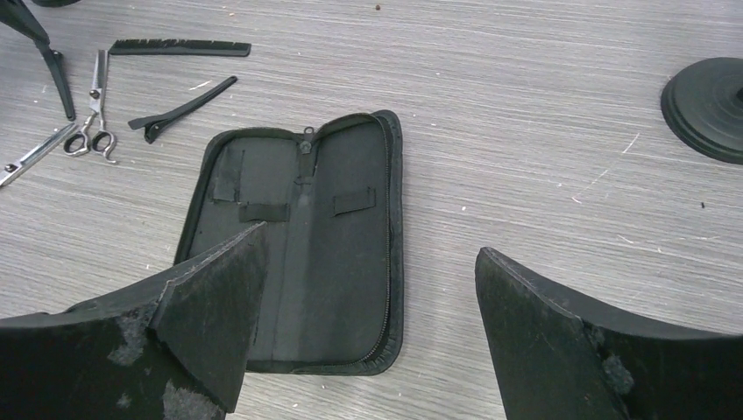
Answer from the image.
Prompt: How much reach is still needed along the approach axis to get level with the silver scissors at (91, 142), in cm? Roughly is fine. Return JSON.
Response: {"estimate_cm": 22}

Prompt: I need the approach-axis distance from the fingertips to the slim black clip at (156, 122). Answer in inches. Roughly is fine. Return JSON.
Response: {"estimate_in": 9}

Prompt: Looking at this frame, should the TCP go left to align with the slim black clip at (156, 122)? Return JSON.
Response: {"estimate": true}

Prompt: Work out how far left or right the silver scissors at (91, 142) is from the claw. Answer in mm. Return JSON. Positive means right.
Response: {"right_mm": -291}

